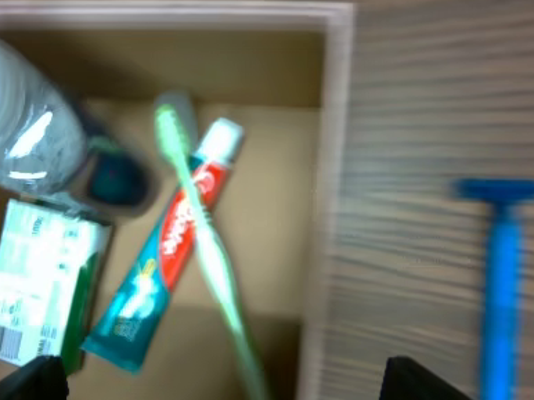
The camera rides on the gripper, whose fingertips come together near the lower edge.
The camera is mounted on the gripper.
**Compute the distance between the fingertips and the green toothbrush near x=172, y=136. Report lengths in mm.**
160

